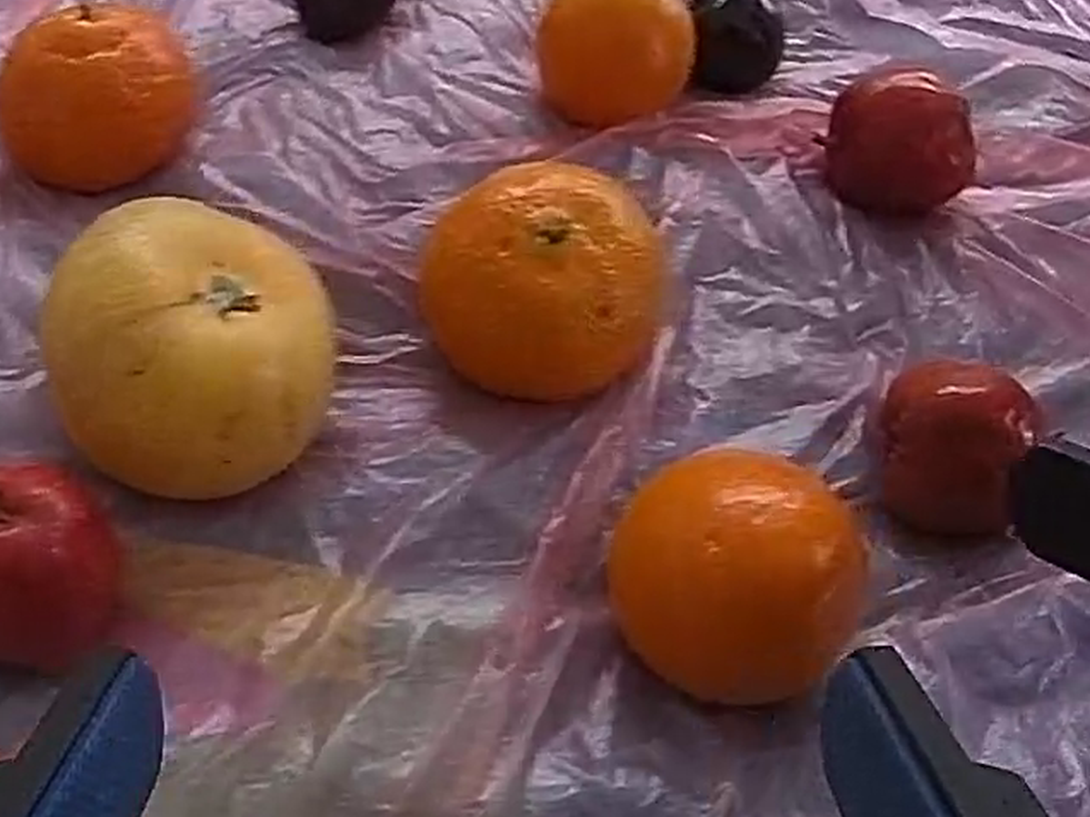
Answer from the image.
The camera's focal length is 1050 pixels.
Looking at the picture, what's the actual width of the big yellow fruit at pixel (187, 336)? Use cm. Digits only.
5.0
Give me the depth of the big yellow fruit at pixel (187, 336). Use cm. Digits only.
15.9
